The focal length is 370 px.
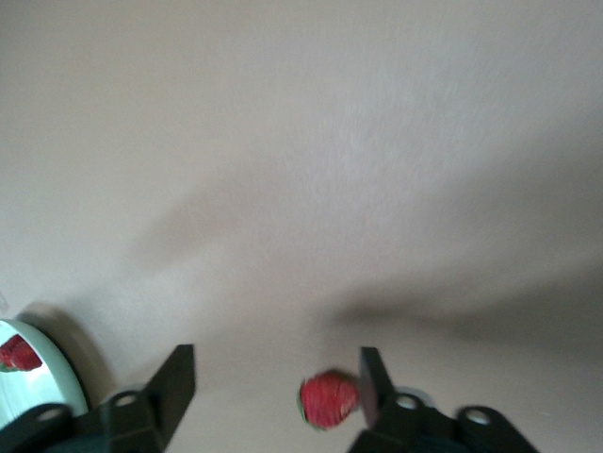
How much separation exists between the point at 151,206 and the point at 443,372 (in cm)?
22.5

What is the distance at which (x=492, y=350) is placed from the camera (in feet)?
0.593

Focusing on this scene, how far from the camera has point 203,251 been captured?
0.840 ft

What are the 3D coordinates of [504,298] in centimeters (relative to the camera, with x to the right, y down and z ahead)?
(9.6, 3.4, 17.4)

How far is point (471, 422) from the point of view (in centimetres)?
9.9

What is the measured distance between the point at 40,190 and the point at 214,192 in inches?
8.27

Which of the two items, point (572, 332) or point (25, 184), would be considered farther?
point (25, 184)

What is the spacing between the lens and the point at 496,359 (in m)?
0.181

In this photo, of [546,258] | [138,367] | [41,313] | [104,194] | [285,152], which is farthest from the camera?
[41,313]

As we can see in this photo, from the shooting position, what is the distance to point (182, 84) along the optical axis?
238mm

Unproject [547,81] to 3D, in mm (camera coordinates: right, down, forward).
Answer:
(102, -61, 151)

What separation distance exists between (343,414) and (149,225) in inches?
7.51

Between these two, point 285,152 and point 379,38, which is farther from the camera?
point 285,152

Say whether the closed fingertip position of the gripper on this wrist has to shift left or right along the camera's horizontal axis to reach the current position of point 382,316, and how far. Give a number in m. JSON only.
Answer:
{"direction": "right", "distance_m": 0.055}

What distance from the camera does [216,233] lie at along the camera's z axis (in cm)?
24.8

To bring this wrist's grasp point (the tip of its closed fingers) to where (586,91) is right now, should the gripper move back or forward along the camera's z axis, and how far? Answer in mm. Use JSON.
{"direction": "back", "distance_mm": 18}

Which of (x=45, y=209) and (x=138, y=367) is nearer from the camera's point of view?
(x=138, y=367)

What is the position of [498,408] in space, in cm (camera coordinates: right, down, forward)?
(9.9, 9.2, 18.4)

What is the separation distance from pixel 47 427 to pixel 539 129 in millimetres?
203

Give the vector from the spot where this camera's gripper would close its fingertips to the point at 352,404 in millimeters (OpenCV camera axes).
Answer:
(39, 42, 45)

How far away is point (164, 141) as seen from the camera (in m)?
0.254

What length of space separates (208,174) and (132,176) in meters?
0.075

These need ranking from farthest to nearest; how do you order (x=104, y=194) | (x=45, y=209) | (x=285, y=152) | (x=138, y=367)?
(x=45, y=209) > (x=138, y=367) > (x=104, y=194) > (x=285, y=152)

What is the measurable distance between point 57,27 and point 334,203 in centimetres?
26.8

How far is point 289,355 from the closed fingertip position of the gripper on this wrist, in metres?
0.078

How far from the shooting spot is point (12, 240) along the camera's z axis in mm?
377

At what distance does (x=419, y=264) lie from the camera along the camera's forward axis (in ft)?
0.622
